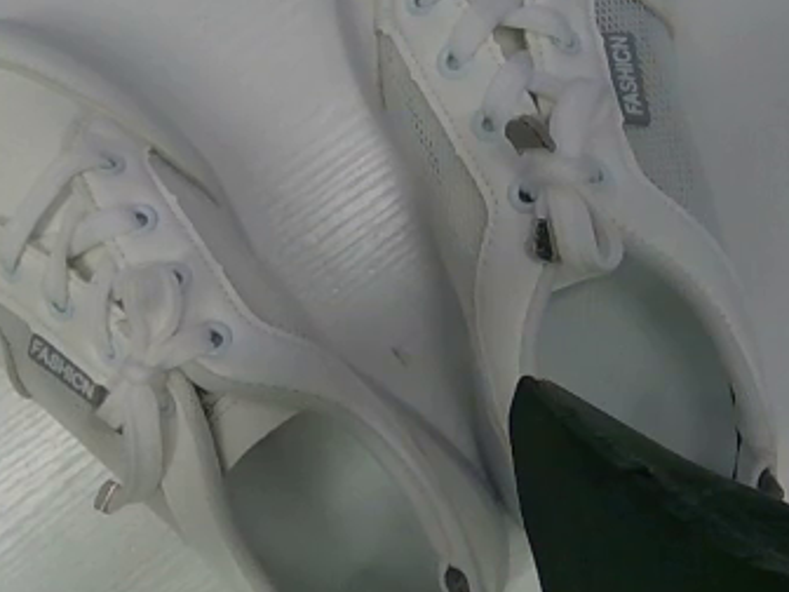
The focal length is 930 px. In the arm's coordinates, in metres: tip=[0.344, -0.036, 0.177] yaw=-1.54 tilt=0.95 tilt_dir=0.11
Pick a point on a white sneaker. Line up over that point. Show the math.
White sneaker: pixel (85, 243)
Where the gripper would land: (288, 387)
Gap right in the picture ≈ -0.053 m
Gap up in the picture ≈ 0.037 m
Picture right, in the arm's axes = (cos(yaw), sin(yaw)) = (cos(-1.54), sin(-1.54)) = (0.031, -1.000)
Picture up, in the arm's axes = (-sin(yaw), cos(yaw)) = (1.000, 0.031)
Move = gap right × picture right + gap up × picture up = -0.053 × (0.031, -1.000) + 0.037 × (1.000, 0.031) = (0.035, 0.054) m
Goal = tip + move = (0.344, -0.036) + (0.035, 0.054) = (0.379, 0.018) m
Distance to move = √(0.035² + 0.054²) = 0.064 m
Already lined up (within 0.02 m)? 0.064 ≥ 0.02, so no
